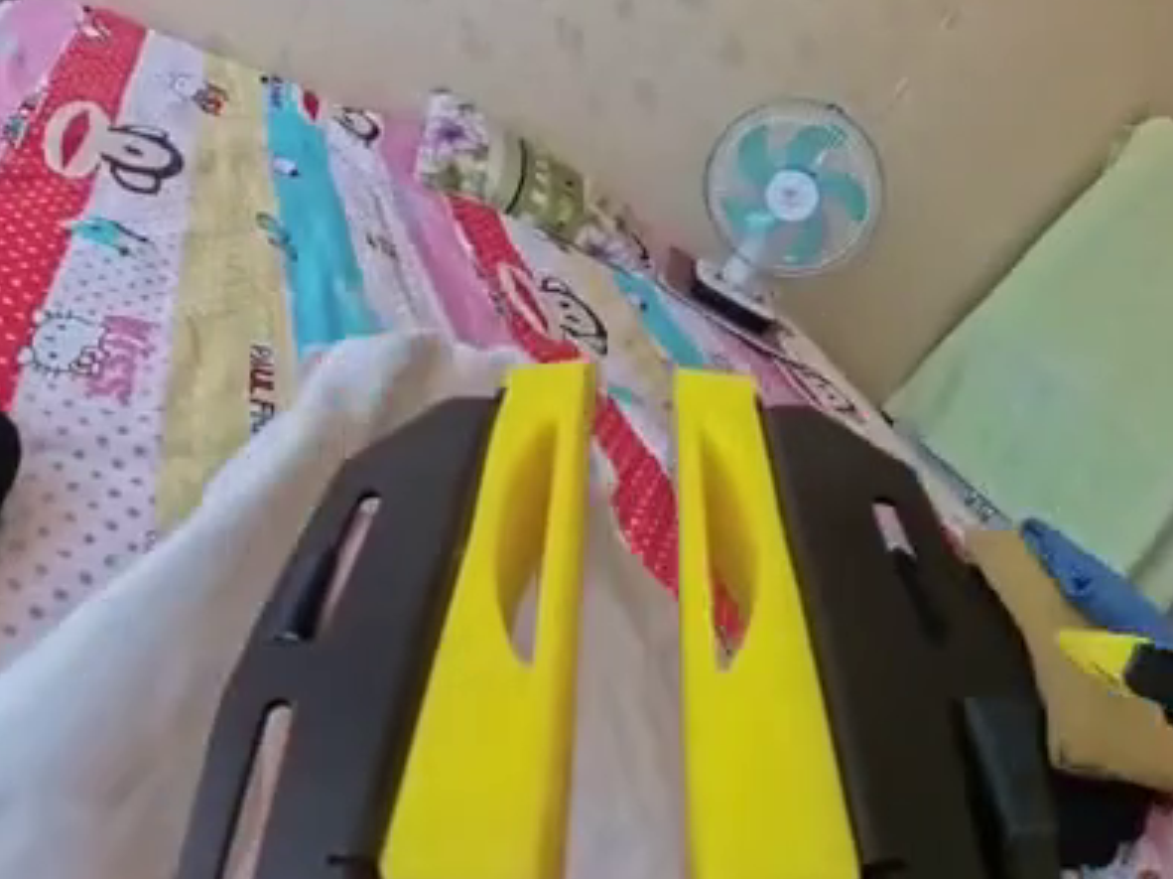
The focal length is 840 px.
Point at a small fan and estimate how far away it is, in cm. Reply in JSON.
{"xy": [796, 189], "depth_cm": 197.7}
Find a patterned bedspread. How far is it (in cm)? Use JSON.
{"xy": [141, 239], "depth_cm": 86.2}
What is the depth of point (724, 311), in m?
2.064
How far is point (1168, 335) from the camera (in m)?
2.506
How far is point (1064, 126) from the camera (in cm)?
269.8
